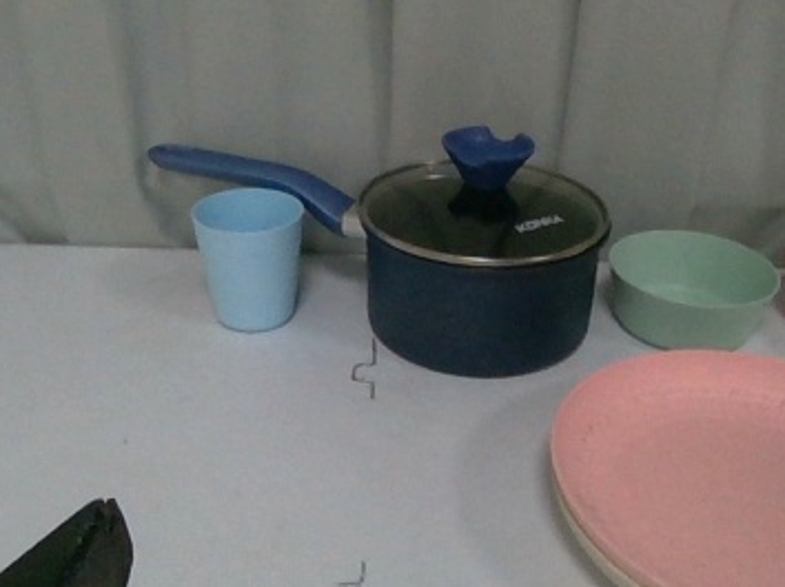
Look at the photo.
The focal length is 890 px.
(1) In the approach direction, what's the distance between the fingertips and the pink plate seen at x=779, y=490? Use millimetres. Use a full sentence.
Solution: The remaining forward travel before the fingers are even with the pink plate seen at x=779, y=490 is 289 millimeters.
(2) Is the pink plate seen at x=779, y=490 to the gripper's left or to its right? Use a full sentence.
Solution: Compared with the jaws, the pink plate seen at x=779, y=490 is off to the right.
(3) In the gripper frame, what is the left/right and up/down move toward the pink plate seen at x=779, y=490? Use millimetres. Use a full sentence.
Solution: The sideways and vertical offset from the gripper's axis to the pink plate seen at x=779, y=490 is 202 millimeters right and 247 millimeters down.
